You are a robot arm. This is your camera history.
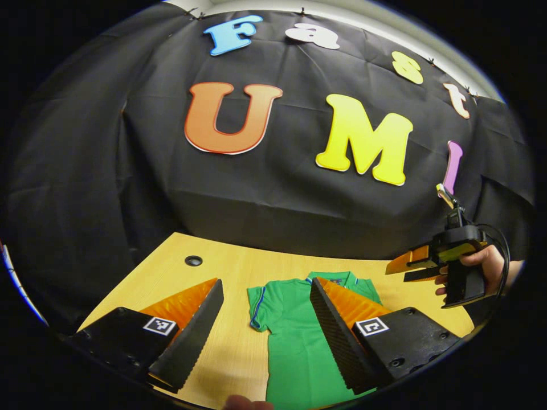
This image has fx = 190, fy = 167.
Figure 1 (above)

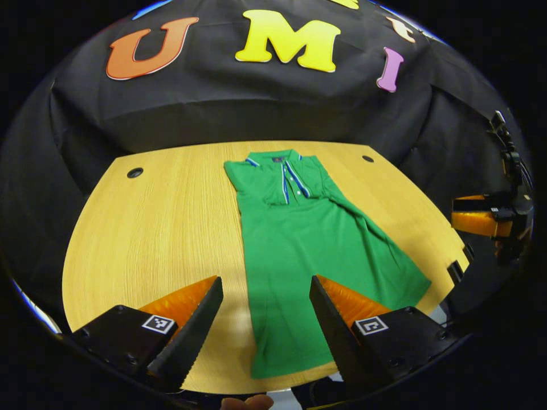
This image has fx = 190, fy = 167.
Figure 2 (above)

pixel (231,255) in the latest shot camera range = 10.5 inches
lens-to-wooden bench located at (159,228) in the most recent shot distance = 11.2 inches
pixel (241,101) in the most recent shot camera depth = 18.6 inches
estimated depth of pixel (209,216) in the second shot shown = 12.7 inches
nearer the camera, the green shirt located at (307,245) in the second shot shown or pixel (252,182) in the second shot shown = the green shirt located at (307,245) in the second shot shown
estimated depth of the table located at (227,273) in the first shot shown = 17.5 inches
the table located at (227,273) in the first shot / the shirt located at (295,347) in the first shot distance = 11.1 inches
